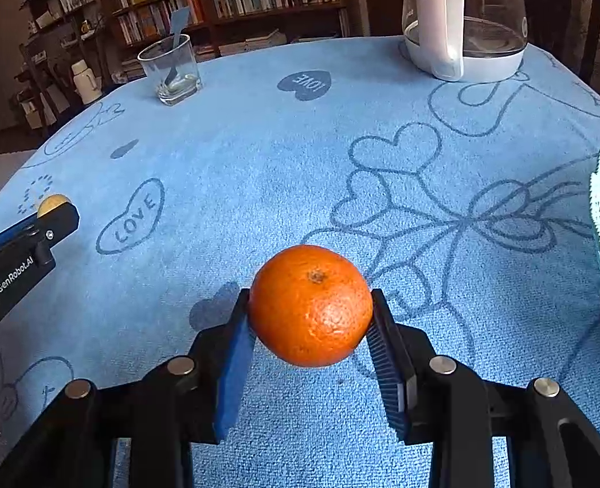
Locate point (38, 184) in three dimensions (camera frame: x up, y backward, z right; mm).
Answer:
(64, -338, -320)

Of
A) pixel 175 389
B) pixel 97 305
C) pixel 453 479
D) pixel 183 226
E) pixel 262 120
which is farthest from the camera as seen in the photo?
pixel 262 120

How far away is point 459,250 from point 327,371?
0.332 ft

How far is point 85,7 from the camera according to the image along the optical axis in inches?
74.35

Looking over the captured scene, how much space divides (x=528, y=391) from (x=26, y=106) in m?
3.966

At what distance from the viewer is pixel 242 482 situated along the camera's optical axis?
13.4 cm

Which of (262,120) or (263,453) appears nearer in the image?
(263,453)

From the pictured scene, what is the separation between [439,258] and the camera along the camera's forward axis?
19.0cm

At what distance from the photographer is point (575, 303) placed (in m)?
0.150

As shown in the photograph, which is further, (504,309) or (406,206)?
(406,206)

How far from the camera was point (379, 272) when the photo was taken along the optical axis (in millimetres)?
194

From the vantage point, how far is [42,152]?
0.394 metres

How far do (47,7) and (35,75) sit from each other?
3.880ft

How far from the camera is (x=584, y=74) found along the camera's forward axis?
0.729 metres

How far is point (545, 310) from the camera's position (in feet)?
0.502

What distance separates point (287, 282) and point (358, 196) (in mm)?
148

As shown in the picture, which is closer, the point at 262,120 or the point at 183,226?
the point at 183,226

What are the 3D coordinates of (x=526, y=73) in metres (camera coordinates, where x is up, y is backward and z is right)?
(0.192, -0.313, 0.266)

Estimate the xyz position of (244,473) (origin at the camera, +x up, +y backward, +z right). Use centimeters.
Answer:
(-10.7, -13.6, -2.6)

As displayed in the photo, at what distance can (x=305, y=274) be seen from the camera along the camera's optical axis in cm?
10.1

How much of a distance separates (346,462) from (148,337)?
0.132 metres

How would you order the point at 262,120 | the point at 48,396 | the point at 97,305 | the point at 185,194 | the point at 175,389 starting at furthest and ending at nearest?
1. the point at 262,120
2. the point at 185,194
3. the point at 97,305
4. the point at 48,396
5. the point at 175,389

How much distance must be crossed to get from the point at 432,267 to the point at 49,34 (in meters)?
2.371
